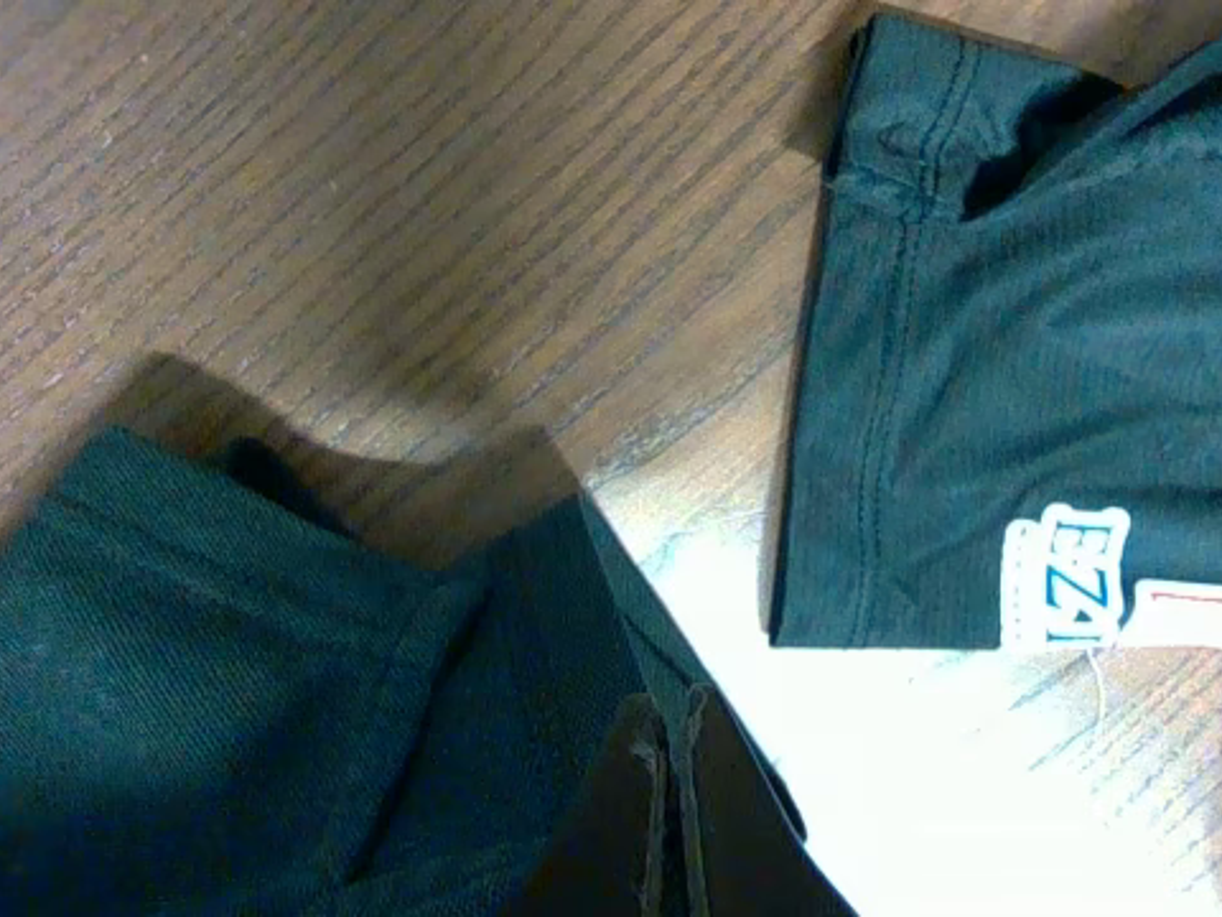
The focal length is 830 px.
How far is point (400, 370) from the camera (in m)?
0.159
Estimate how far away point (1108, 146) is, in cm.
15.1
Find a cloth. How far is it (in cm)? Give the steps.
Location: (1141, 416)
Endpoints: (1131, 95), (1131, 643)
Apparent span = 643 - 95 = 548 px
Real span: about 10.8 cm
Distance = focal length * real span / apparent span = 830 * 10.8 / 548 = 16.4 cm
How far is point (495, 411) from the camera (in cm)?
16.2
